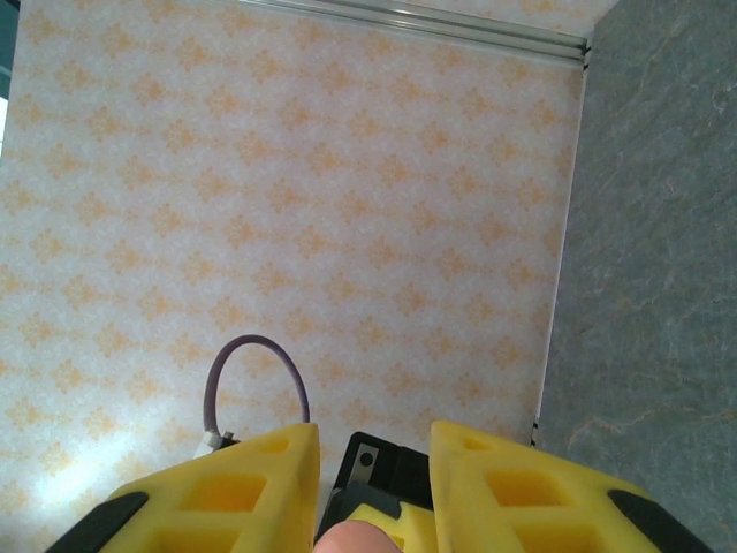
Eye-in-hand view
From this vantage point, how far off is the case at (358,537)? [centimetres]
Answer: Approximately 10.7 cm.
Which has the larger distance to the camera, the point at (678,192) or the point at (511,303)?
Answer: The point at (511,303).
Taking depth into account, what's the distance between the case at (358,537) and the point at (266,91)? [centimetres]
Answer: Approximately 77.7 cm.
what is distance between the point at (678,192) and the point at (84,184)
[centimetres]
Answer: Approximately 85.5 cm.
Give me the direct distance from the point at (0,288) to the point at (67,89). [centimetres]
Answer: Approximately 35.0 cm.
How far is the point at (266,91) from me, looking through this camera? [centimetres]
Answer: Approximately 76.6 cm.
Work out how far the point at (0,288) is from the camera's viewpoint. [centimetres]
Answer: Approximately 74.2 cm.
